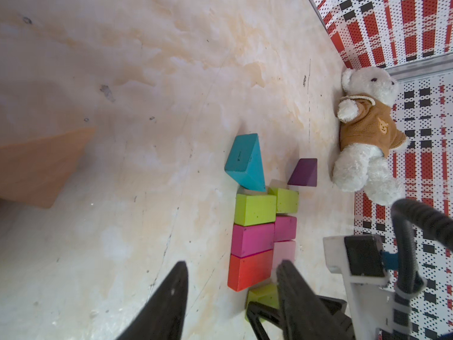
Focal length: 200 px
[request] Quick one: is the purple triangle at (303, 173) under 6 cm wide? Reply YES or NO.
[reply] YES
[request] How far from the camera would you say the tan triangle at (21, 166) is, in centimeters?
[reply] Approximately 8 cm
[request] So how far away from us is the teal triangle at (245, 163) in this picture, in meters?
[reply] Approximately 0.19 m
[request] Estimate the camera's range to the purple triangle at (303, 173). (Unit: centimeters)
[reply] Approximately 30 cm
